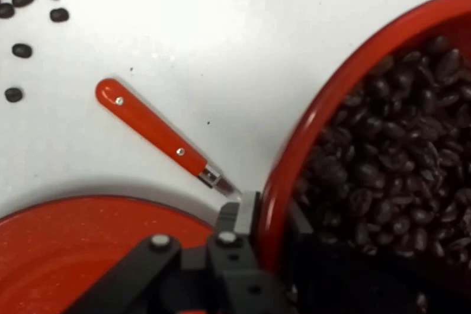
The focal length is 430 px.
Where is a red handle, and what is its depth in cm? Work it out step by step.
Pixel: (115, 95)
Edge pixels: (98, 83), (204, 168)
Span in the image = sqrt((204 - 98)^2 + (168 - 83)^2) = 136 px
True span ≈ 8.5 cm
Depth = focal length * true span / span in the image = 430 * 8.5 / 136 = 26.9 cm
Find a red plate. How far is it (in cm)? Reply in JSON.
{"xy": [12, 276], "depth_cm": 27.4}
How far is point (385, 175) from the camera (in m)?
0.18
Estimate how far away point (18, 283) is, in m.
0.28
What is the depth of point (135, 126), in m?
0.27
